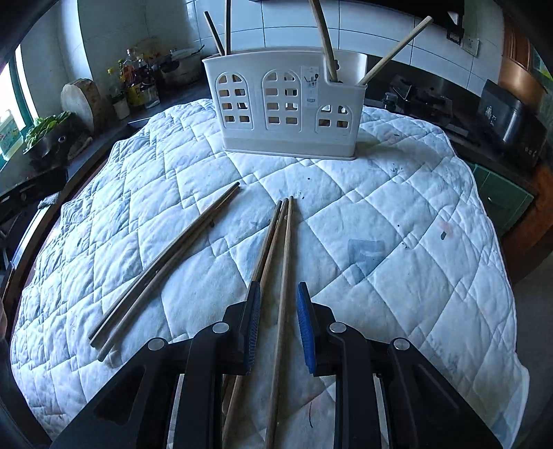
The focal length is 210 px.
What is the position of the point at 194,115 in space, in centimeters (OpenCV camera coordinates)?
(-18.6, -27.5, 40.6)

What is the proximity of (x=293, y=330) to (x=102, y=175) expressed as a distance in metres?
0.439

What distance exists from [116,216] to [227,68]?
0.780 ft

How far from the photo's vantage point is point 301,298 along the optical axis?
0.347 ft

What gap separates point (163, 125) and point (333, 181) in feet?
1.359

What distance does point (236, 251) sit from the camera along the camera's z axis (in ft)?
0.629

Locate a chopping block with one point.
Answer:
(81, 104)

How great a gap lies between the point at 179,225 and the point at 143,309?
0.097 metres

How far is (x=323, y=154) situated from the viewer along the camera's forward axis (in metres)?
0.265

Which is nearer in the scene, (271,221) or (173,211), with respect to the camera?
(271,221)

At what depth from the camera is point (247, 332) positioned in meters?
0.079

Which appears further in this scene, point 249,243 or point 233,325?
point 249,243

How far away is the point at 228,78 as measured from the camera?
19.6 cm

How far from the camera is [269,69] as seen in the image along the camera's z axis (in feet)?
0.588

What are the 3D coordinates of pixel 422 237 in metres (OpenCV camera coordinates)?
(0.155, 0.002, 0.186)

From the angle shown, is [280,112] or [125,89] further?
[125,89]

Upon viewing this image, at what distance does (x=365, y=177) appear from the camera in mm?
240

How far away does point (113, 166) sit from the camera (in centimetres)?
32.0
